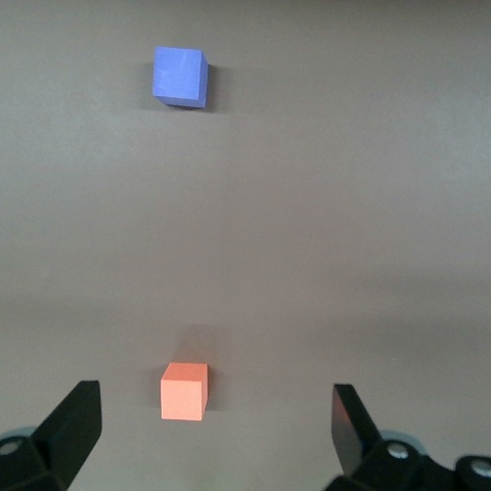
Question: When laying out callouts, which side of the blue block at pixel (x=180, y=67), right or left, is nearer the gripper?
1: right 2: left
Answer: 1

Question: Suppose a haze effect is added that grows stronger toward the top of the picture; which of the blue block at pixel (x=180, y=67) or the orange block at pixel (x=183, y=384) looks hazier?
1: the blue block 2: the orange block
Answer: 1

